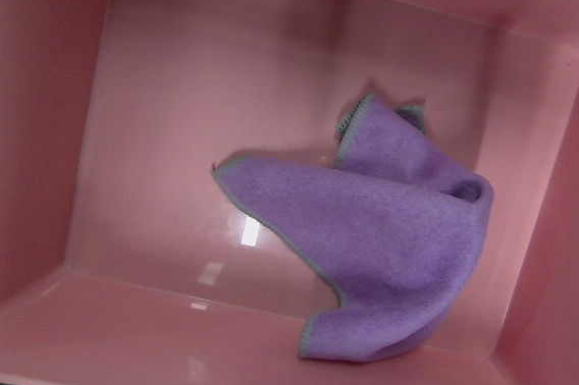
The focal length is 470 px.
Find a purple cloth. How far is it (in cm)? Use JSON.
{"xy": [388, 224], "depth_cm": 27.0}
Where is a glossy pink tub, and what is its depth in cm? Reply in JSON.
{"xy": [166, 48], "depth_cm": 28.9}
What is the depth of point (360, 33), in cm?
29.4
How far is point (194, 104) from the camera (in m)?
0.295
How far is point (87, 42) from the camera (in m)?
0.273
